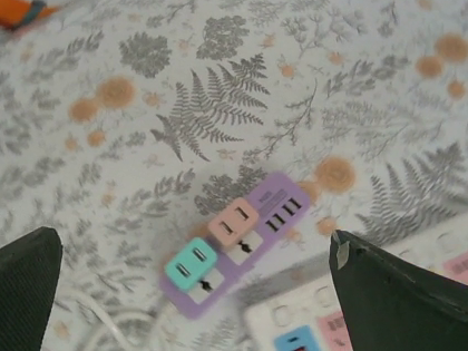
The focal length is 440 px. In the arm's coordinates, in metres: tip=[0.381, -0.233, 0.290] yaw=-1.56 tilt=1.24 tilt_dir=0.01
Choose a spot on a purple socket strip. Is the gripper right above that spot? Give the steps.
Purple socket strip: pixel (274, 213)
Spot straight below the gripper: (193, 309)
Gap right in the picture ~ 0.075 m
Gap up in the picture ~ 0.086 m
Picture right, in the arm's axes = (cos(yaw), sin(yaw)) = (cos(-1.56), sin(-1.56)) = (0.011, -1.000)
Picture up, in the arm's axes = (-sin(yaw), cos(yaw)) = (1.000, 0.011)
Move = gap right * picture right + gap up * picture up = 0.075 * (0.011, -1.000) + 0.086 * (1.000, 0.011) = (0.087, -0.074) m
New position = tip + move = (0.381, -0.233) + (0.087, -0.074) = (0.468, -0.307) m
Distance to move = sqrt(0.087**2 + (-0.074)**2) = 0.114 m
Lined up (within 0.02 m)? 0.114 >= 0.02, so no
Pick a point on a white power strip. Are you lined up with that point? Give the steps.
White power strip: pixel (305, 332)
Spot straight below the gripper: (193, 309)
Gap right in the picture ~ 0.096 m
Gap up in the picture ~ -0.019 m
Picture right, in the arm's axes = (cos(yaw), sin(yaw)) = (cos(-1.56), sin(-1.56)) = (0.011, -1.000)
Picture up, in the arm's axes = (-sin(yaw), cos(yaw)) = (1.000, 0.011)
Move = gap right * picture right + gap up * picture up = 0.096 * (0.011, -1.000) + (-0.019) * (1.000, 0.011) = (-0.018, -0.096) m
New position = tip + move = (0.381, -0.233) + (-0.018, -0.096) = (0.363, -0.329) m
Distance to move = sqrt((-0.018)**2 + (-0.096)**2) = 0.098 m
Lined up (within 0.02 m)? 0.098 >= 0.02, so no
